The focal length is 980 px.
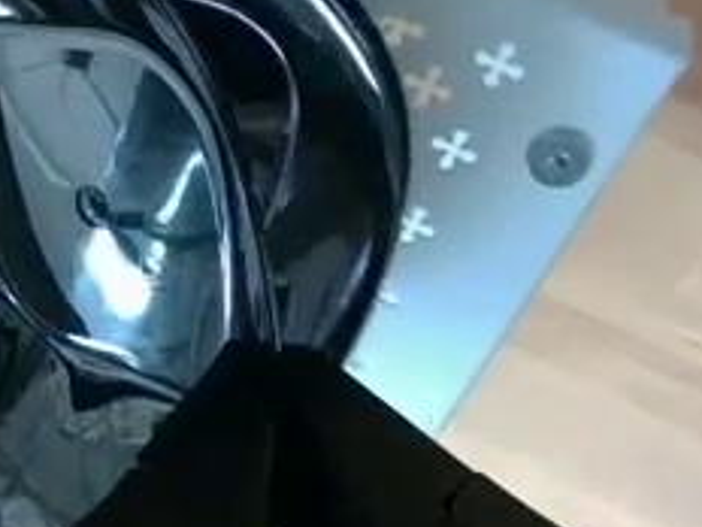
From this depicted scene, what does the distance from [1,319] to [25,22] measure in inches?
1.41

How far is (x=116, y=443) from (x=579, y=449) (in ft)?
0.918

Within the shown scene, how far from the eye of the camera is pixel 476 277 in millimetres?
174

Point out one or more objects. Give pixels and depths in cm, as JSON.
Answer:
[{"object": "tilted plate", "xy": [101, 189], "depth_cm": 10.3}]

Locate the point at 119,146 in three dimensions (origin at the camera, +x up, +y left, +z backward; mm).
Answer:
(12, 25, -101)

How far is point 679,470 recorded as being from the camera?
1.188ft

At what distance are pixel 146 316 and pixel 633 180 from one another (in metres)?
0.228

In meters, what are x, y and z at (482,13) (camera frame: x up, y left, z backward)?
(0.037, -0.019, -0.149)

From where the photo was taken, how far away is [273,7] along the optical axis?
0.116 metres

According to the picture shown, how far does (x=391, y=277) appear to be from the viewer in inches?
6.98

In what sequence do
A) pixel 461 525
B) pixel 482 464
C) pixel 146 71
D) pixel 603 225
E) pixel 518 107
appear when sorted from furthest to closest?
pixel 482 464 → pixel 603 225 → pixel 518 107 → pixel 146 71 → pixel 461 525

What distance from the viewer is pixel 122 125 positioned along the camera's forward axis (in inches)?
3.95

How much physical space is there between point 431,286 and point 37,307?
8.4cm

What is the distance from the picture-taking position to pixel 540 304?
33.8 cm

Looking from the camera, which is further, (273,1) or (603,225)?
(603,225)

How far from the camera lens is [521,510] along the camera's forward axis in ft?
0.237

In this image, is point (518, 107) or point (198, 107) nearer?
point (198, 107)

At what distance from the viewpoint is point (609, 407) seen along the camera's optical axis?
0.353 meters
